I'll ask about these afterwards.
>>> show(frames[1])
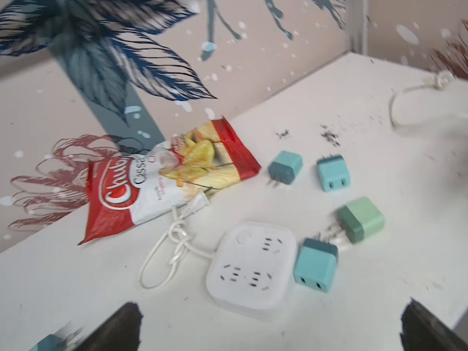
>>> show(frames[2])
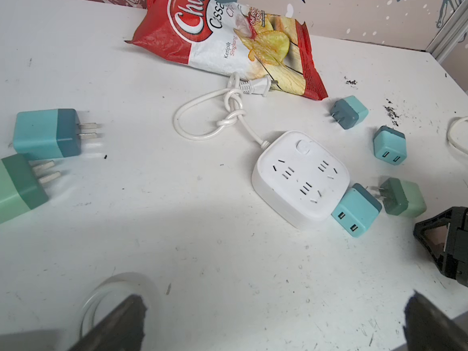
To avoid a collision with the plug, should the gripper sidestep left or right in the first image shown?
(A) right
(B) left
(B) left
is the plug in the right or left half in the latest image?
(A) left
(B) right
(A) left
